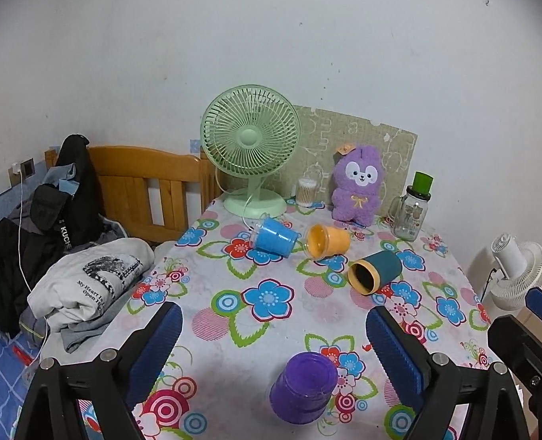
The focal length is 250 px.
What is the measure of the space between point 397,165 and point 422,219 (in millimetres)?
187

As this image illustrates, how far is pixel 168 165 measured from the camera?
2.429 feet

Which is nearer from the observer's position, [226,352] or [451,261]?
[226,352]

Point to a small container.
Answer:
[307,190]

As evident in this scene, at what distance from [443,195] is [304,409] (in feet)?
2.540

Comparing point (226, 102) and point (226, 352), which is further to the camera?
point (226, 102)

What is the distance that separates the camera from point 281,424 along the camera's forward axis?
0.203 metres

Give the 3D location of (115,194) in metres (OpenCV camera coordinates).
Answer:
(-0.620, -0.111, 0.829)

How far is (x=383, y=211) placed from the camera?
73.2 cm

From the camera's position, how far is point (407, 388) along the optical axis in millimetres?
59

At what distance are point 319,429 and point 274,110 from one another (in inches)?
21.35

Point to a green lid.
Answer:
[422, 183]

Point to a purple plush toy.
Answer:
(358, 186)

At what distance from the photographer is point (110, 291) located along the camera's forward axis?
17.77 inches

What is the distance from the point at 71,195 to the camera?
642 millimetres

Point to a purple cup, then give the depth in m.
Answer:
(304,387), 0.183 m

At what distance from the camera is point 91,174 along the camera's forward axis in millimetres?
738

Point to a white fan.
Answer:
(517, 270)

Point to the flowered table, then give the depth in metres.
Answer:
(270, 341), 0.312 metres

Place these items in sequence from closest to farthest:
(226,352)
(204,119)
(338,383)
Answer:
(338,383), (226,352), (204,119)

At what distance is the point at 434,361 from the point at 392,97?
71.6cm

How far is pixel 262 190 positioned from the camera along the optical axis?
0.731m

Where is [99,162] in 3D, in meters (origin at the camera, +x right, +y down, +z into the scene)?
(-0.672, -0.238, 0.769)
